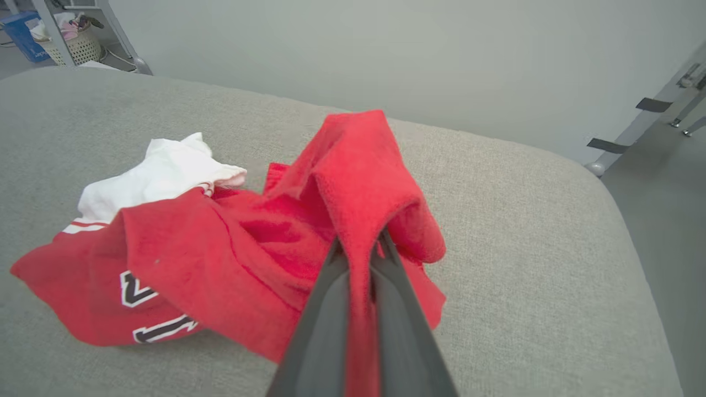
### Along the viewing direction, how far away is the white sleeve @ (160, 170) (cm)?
Its depth is about 24.1 centimetres.

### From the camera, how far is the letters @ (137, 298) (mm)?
I'd estimate 159 millimetres.

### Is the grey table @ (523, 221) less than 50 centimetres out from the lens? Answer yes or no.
Yes

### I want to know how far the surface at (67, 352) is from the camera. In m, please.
It's 0.197 metres away.

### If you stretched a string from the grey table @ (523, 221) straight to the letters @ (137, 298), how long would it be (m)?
About 0.340 metres.

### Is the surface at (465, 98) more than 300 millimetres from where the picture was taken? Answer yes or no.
Yes

